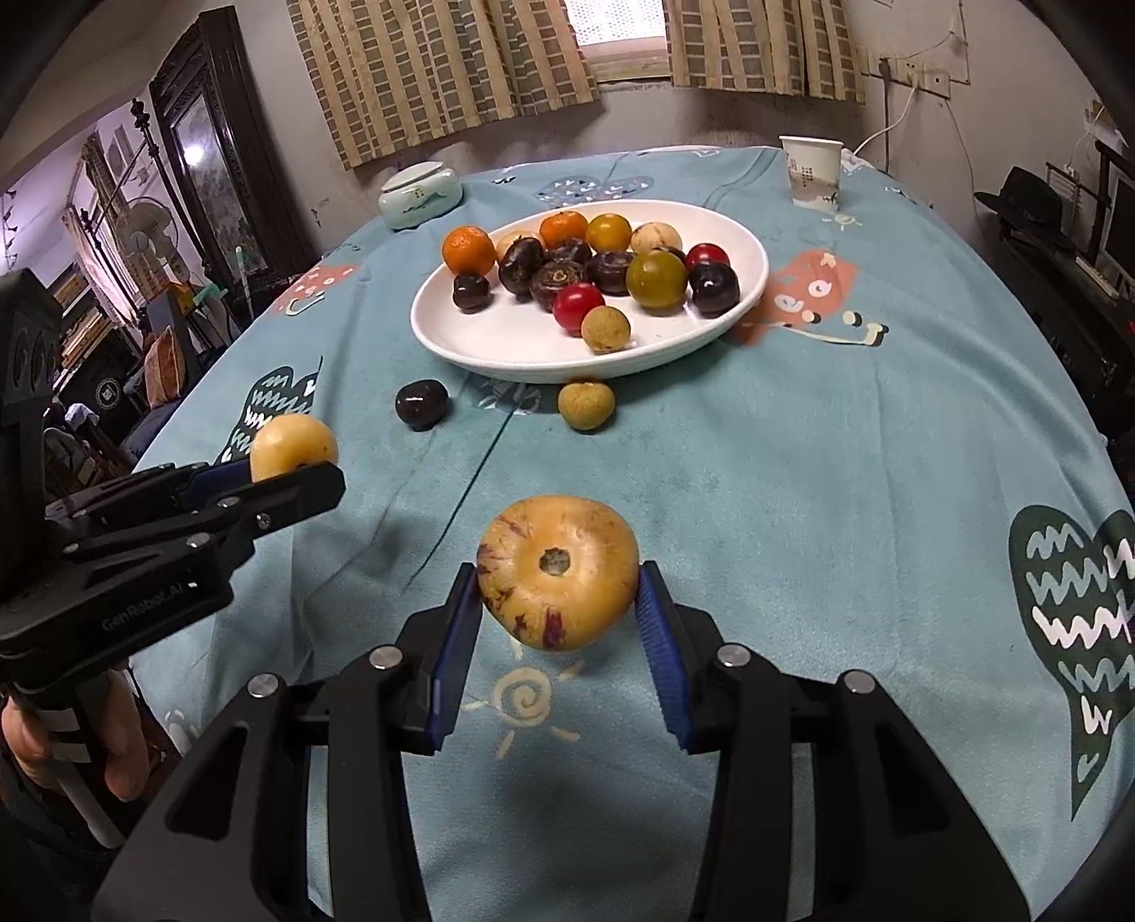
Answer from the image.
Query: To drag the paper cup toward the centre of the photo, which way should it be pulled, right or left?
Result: left
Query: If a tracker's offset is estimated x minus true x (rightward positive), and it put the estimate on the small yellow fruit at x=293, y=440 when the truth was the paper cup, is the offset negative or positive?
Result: negative
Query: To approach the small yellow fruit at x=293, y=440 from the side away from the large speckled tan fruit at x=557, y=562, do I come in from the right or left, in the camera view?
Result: left
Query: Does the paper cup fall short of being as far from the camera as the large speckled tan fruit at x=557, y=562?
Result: no
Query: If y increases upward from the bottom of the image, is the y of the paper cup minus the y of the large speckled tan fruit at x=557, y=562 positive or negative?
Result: positive
